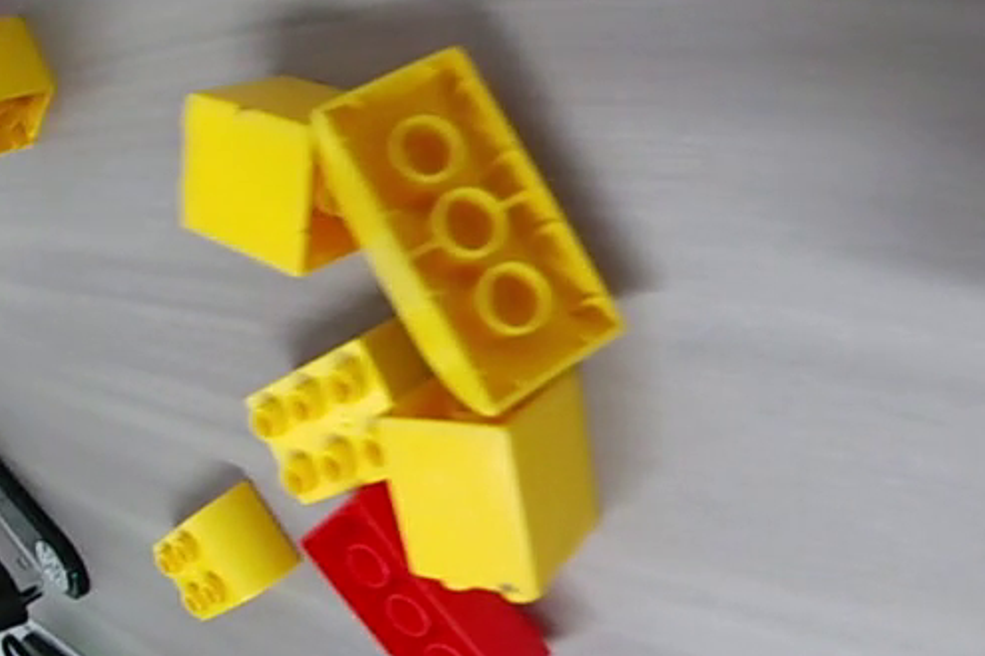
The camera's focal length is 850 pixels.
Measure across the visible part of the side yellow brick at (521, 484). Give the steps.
Physical size ~ 4.3 cm
Opposite edges: (395, 504), (594, 474)
Size in the image = sqrt((594 - 395)**2 + (504 - 474)**2) = 201 px
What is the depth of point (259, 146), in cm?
15.6
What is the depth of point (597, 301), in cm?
15.8
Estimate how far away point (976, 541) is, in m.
0.15
